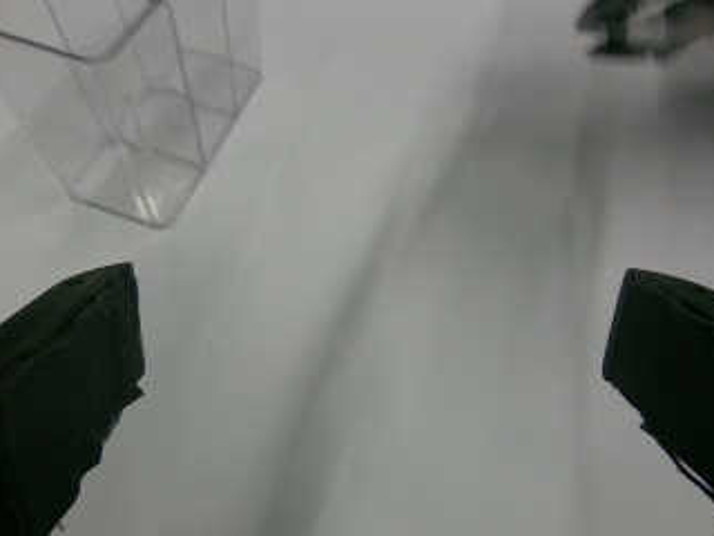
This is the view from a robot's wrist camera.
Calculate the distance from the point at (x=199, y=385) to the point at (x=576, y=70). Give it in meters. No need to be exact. 0.31 meters.
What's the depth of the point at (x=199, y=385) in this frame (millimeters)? 207 millimeters.
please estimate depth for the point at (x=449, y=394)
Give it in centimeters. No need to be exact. 22 centimeters.
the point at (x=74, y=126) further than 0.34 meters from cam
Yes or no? No.
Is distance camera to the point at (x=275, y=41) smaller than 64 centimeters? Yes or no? Yes.
